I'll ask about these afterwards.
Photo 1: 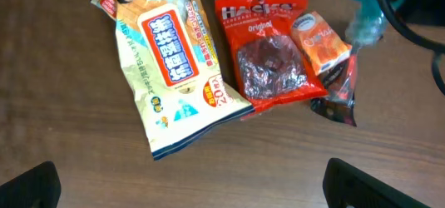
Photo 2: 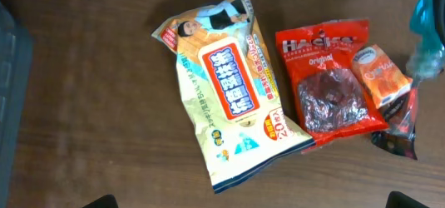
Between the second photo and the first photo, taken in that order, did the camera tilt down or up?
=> Down
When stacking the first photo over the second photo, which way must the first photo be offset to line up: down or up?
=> Down
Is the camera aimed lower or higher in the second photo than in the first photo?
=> Higher
